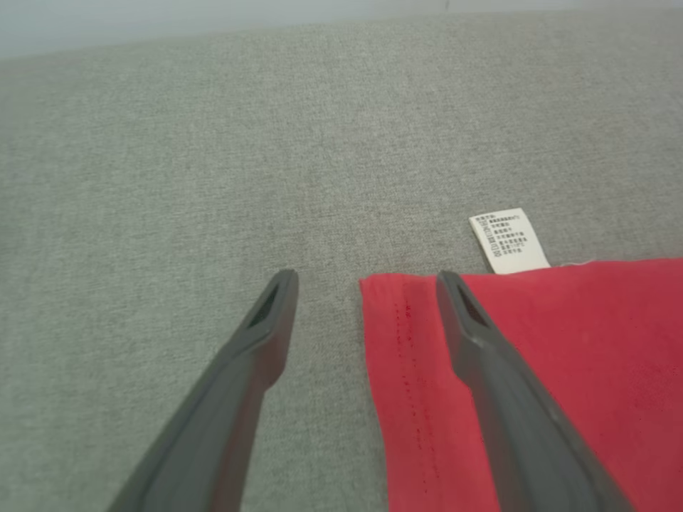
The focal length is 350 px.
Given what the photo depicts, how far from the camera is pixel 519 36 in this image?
22.0 cm

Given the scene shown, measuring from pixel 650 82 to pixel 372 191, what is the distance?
196mm

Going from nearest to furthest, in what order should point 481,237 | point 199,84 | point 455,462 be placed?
point 455,462, point 481,237, point 199,84

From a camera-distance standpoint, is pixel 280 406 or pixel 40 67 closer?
pixel 280 406

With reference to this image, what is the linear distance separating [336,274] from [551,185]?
0.113m

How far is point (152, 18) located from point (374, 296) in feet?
1.208

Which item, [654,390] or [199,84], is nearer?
[654,390]

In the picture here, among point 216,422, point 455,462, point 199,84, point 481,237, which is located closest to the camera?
point 216,422

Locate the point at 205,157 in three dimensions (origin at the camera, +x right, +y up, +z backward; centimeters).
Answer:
(-6.5, 4.7, -16.7)

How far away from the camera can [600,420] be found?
0.400ft

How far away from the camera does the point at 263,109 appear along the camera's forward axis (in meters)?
0.181

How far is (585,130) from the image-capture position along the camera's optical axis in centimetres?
17.7

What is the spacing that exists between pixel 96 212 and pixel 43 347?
60mm

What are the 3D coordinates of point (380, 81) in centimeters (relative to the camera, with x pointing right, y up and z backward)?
(2.2, 9.7, -19.2)

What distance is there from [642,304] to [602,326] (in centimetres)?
2.3

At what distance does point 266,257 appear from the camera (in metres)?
0.144

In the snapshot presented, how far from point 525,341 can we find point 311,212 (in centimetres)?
10.4

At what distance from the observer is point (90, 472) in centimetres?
11.4

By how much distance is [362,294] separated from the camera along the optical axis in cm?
13.6

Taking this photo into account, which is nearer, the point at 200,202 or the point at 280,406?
the point at 280,406

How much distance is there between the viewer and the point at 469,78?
0.639 ft

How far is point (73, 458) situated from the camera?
0.116m

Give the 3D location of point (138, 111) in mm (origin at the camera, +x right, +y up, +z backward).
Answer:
(-106, 76, -182)
